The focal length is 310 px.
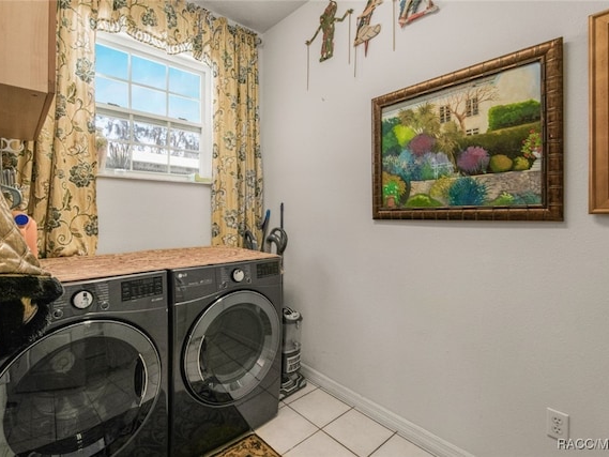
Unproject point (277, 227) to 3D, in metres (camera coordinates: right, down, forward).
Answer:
(-0.23, -0.01, 2.59)

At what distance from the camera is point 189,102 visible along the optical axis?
8.03 feet

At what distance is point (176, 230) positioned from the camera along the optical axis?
7.46 ft

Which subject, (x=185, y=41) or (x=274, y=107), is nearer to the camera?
(x=185, y=41)

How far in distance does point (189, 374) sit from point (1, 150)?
1.54 metres

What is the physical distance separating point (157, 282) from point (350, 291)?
1179 mm

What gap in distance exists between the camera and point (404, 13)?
1.70 metres

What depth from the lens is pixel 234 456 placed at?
62.3 inches

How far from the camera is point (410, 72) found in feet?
5.61

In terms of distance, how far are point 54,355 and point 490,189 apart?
6.32 ft

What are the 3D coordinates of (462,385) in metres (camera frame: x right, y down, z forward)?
(0.78, 0.78, 1.56)

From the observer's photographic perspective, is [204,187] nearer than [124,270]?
No

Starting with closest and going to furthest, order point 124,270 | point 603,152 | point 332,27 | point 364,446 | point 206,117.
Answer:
point 603,152, point 124,270, point 364,446, point 332,27, point 206,117

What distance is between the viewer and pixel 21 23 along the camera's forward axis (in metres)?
0.94

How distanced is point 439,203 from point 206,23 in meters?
2.14

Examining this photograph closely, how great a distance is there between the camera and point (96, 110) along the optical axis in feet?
6.50

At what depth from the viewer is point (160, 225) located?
219 centimetres

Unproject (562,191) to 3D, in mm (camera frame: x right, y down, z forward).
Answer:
(1013, -148, 1252)

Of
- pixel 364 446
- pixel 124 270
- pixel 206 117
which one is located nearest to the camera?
pixel 124 270

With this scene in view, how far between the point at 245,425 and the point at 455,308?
4.31 ft

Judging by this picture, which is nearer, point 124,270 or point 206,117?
point 124,270

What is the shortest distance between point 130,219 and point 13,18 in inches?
51.5

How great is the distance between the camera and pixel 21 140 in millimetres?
1603
